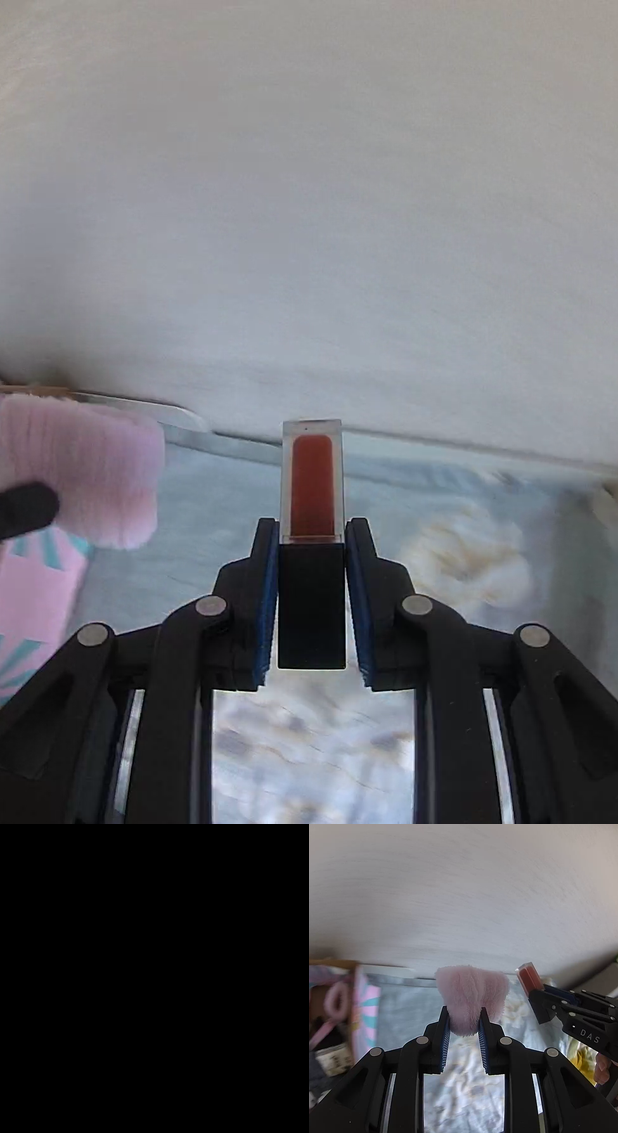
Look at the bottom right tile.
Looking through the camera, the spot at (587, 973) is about 50.1 centimetres away.
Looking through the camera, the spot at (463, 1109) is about 24.2 centimetres away.
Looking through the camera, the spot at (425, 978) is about 36.7 centimetres away.
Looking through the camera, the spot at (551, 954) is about 34.9 centimetres away.
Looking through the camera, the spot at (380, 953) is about 27.0 centimetres away.
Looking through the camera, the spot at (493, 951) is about 31.8 centimetres away.
